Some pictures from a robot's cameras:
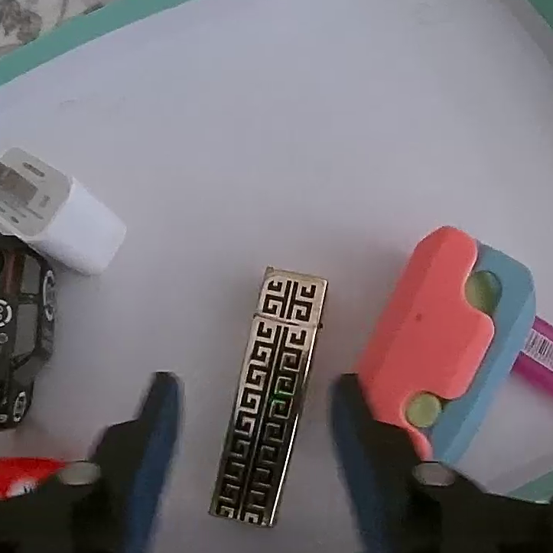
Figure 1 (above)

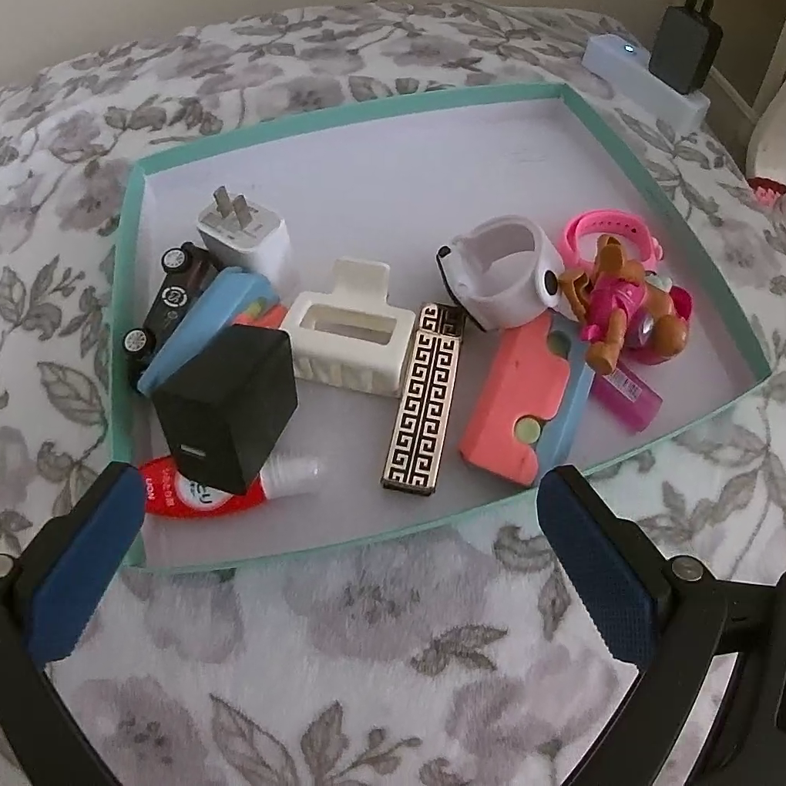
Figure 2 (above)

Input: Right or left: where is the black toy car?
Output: left
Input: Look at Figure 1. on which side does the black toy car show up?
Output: left
